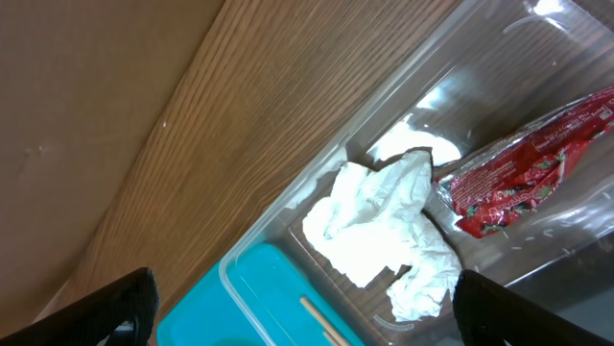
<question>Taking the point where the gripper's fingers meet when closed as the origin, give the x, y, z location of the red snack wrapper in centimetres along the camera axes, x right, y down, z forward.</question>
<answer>(14.2, -3.2, 11.6)</answer>
